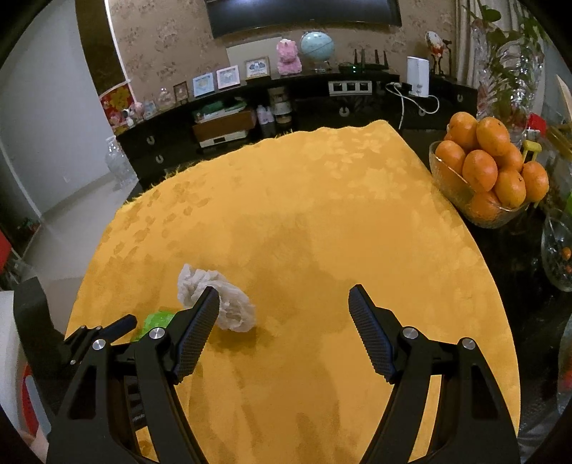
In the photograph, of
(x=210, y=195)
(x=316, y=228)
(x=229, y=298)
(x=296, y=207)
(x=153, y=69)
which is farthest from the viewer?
(x=153, y=69)

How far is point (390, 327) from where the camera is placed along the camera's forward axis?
0.077 m

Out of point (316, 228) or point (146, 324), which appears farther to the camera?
point (316, 228)

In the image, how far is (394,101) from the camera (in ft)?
3.027

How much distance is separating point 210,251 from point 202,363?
13.7 cm

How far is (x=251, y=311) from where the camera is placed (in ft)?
0.580

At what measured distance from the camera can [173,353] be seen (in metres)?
0.064

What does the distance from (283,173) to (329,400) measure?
0.318 metres

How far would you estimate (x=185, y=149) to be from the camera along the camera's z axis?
1.156 m

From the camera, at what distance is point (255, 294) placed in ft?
0.704

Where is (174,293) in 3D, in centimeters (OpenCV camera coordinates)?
(-12.7, 6.8, 22.8)

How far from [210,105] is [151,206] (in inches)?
38.82

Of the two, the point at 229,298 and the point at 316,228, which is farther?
the point at 316,228

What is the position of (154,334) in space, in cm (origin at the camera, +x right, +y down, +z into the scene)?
(-5.0, 3.9, 6.9)

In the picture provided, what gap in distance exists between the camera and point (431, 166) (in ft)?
0.808

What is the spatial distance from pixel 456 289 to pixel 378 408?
0.139 meters

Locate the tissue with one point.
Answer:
(222, 300)

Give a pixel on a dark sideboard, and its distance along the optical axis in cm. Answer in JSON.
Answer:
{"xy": [316, 109], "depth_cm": 97.6}

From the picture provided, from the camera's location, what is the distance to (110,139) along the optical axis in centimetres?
124.0

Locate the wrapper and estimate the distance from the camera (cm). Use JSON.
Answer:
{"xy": [157, 319], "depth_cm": 18.3}
